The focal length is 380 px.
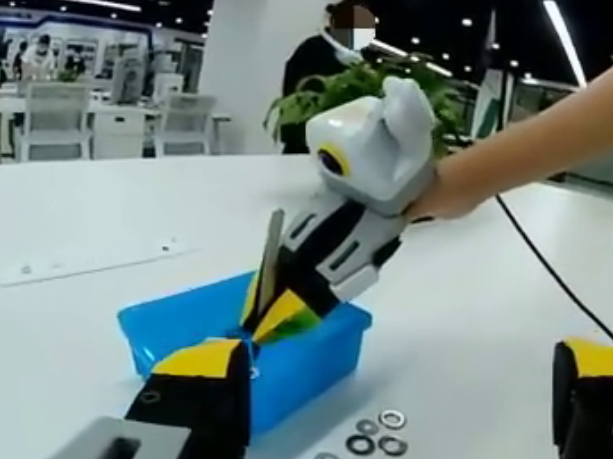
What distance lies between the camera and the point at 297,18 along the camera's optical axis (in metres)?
3.170

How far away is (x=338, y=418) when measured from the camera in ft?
0.823

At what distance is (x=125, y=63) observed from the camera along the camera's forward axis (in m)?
2.854

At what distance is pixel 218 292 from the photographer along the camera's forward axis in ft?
1.055

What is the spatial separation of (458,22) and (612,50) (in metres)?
2.308

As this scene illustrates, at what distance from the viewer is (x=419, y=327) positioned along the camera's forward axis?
1.234 feet

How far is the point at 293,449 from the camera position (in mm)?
221

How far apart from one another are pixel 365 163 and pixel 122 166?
83.8 centimetres

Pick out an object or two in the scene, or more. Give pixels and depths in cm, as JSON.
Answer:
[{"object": "washers", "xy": [365, 429], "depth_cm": 24.1}]

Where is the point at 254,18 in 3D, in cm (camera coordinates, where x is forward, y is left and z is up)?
(303.5, 56.1, 185.9)

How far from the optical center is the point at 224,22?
11.038 ft

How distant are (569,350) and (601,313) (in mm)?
435

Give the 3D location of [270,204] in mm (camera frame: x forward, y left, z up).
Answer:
(751, 72, 48)

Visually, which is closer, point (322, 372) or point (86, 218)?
point (322, 372)

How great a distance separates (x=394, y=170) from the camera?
0.229m

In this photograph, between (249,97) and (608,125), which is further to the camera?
(249,97)

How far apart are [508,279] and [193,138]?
107.80 inches

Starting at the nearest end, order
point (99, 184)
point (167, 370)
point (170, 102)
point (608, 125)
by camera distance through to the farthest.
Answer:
point (167, 370), point (608, 125), point (99, 184), point (170, 102)
